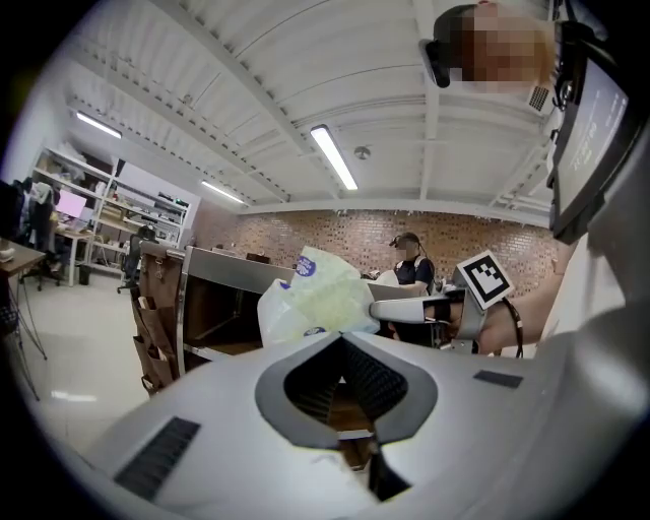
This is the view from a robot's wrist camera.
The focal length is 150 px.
Weighing the spot at (390, 214) against the spot at (426, 302) for camera distance, the nearer is the spot at (426, 302).
The spot at (265, 187) has a depth from the camera of 9.5 feet.
From the camera's viewpoint, the closer of the spot at (367, 125) and the spot at (337, 339) is the spot at (337, 339).
From the spot at (390, 214) to the spot at (214, 180) it is 12.8 feet.
